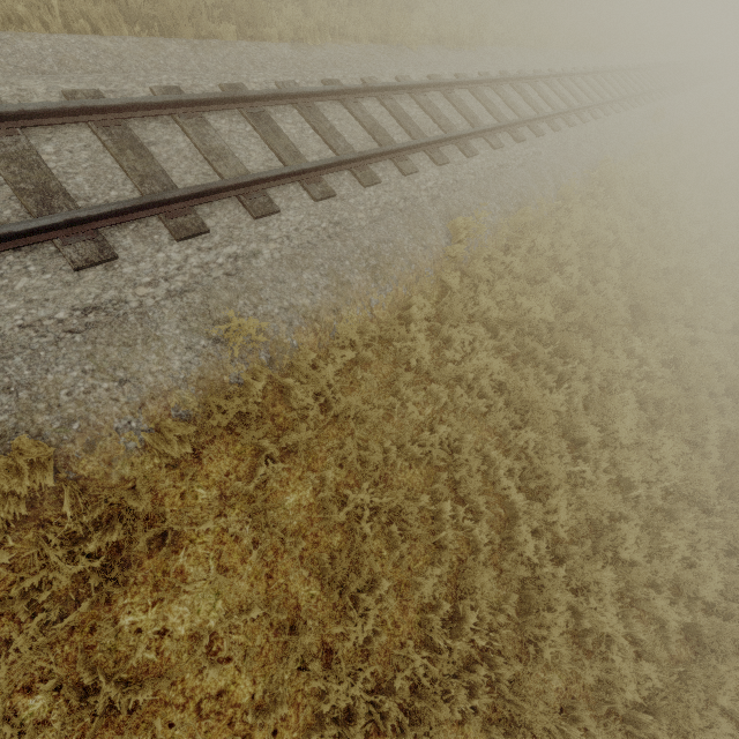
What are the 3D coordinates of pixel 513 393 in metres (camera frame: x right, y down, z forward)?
(2.35, 0.39, 6.03)

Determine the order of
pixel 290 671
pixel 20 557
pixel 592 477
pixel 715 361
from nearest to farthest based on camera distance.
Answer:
pixel 20 557 < pixel 290 671 < pixel 592 477 < pixel 715 361

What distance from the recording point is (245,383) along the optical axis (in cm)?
441

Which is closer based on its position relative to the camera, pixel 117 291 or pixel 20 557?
pixel 20 557

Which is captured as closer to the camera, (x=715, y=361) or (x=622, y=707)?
(x=622, y=707)

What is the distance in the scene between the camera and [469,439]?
531 cm

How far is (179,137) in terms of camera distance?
509cm

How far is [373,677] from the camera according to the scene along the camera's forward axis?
3.93 metres

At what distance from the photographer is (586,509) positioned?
17.4 ft

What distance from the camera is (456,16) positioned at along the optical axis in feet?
42.0

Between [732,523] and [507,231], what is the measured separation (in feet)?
22.5

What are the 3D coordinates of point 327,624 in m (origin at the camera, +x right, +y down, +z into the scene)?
(-0.45, 2.73, 3.97)

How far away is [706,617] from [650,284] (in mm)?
7315

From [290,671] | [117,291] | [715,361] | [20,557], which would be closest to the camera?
[20,557]

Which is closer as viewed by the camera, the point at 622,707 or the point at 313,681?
the point at 313,681

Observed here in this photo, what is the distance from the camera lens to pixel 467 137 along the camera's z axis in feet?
27.2

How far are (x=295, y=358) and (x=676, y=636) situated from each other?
6.89 metres

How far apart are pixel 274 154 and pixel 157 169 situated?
1775 millimetres

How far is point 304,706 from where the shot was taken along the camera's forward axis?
11.8 feet

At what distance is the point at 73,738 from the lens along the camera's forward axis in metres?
2.73

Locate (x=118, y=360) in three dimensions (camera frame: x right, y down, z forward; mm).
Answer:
(-2538, -88, 3734)
